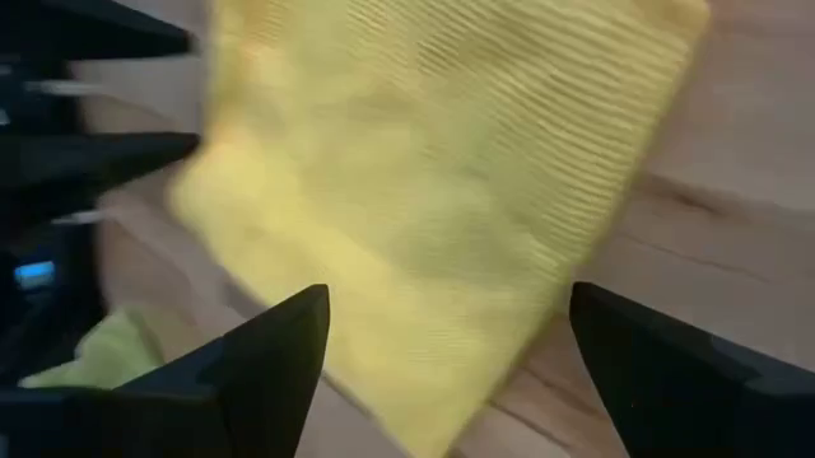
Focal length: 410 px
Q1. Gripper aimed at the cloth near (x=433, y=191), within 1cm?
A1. no

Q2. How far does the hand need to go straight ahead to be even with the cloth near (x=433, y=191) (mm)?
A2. Approx. 35mm.

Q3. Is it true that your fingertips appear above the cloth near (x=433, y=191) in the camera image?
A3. No.

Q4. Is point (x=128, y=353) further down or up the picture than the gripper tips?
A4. Down.

